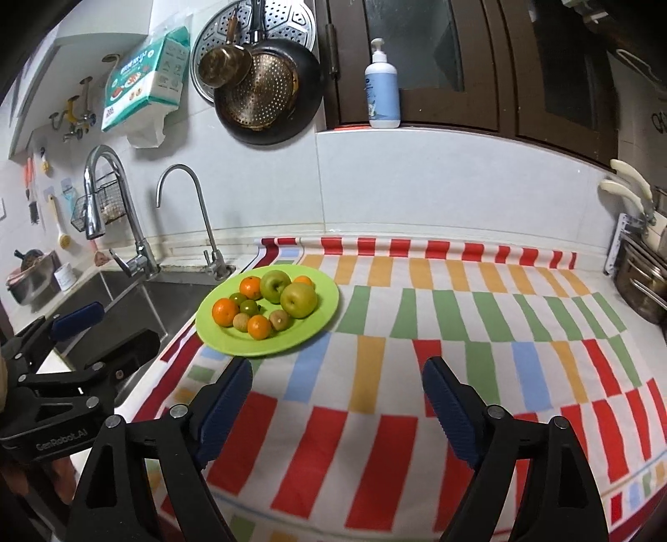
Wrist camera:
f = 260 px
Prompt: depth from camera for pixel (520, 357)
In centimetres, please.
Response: Looks like 25.6 cm.

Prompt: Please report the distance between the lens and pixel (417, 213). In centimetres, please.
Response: About 46.8 cm from the camera.

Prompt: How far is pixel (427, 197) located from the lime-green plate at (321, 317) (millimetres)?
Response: Roughly 304 mm.

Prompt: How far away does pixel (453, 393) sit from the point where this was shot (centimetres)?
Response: Approximately 8.1 cm.

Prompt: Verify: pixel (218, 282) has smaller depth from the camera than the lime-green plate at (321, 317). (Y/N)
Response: N.

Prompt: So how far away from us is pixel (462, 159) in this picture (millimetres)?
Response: It's 387 mm away.

